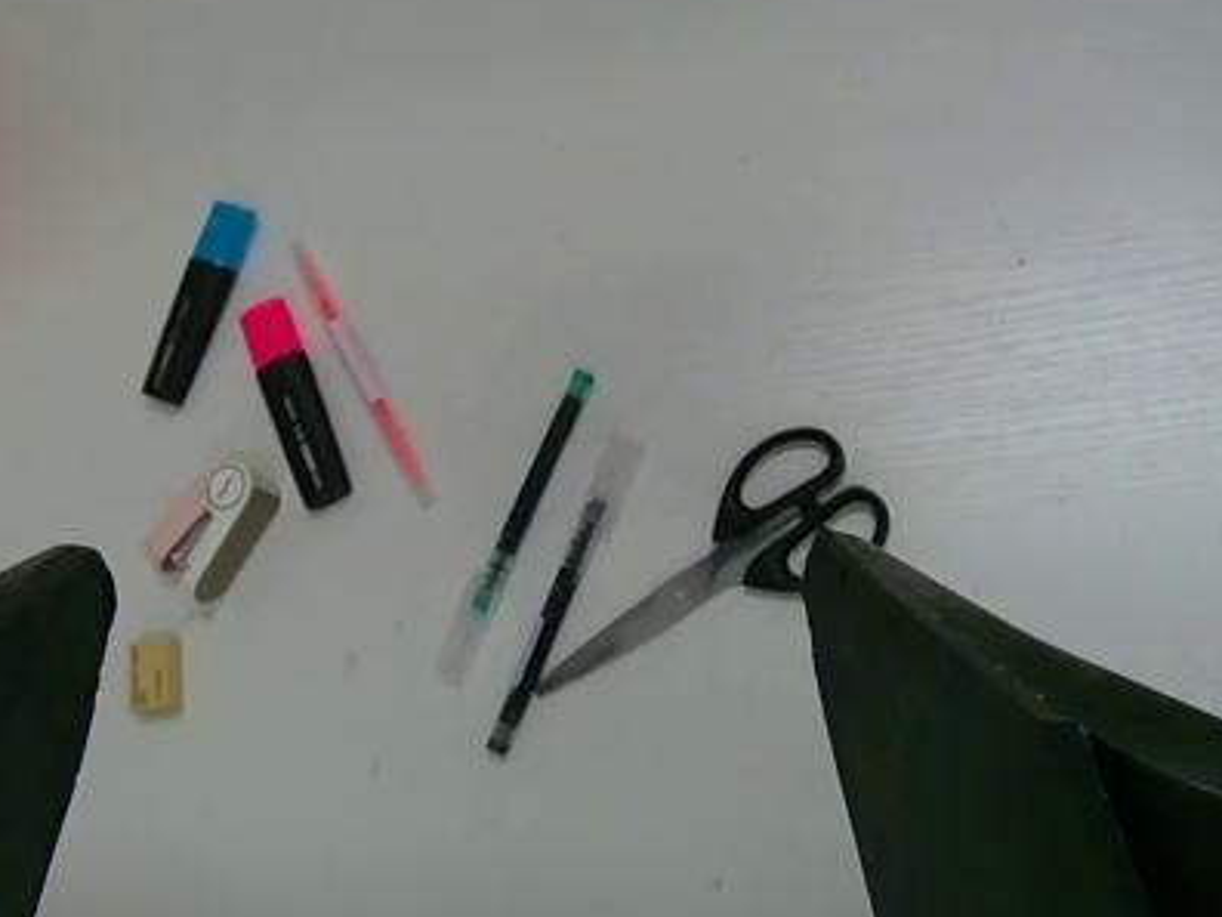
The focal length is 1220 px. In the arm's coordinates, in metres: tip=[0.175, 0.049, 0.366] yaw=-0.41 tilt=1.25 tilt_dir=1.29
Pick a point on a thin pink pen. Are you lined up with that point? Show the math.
Thin pink pen: at (356, 359)
Going straight down, the gripper lands at: (824, 753)
Error right in the image ~ -0.196 m
Error up in the image ~ 0.186 m
Image right, in the arm's axes = (cos(yaw), sin(yaw)) = (cos(-0.41), sin(-0.41)) = (0.917, -0.399)
Image up, in the arm's axes = (-sin(yaw), cos(yaw)) = (0.399, 0.917)
Move = error right * image right + error up * image up = -0.196 * (0.917, -0.399) + 0.186 * (0.399, 0.917) = (-0.106, 0.249) m
Goal = tip + move = (0.175, 0.049) + (-0.106, 0.249) = (0.069, 0.298) m
Length of the move = sqrt((-0.106)**2 + 0.249**2) = 0.271 m
Lined up (within 0.02 m)? 0.271 >= 0.02, so no
